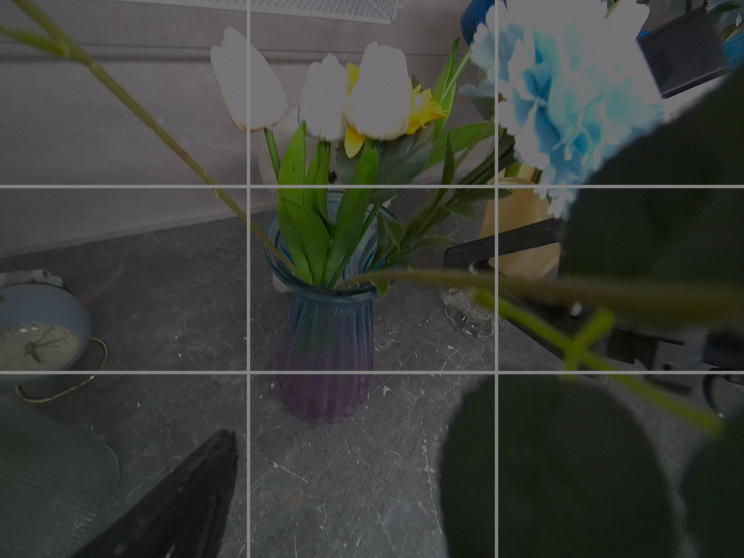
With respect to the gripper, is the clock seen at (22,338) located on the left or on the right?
Left

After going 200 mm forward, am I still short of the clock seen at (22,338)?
No

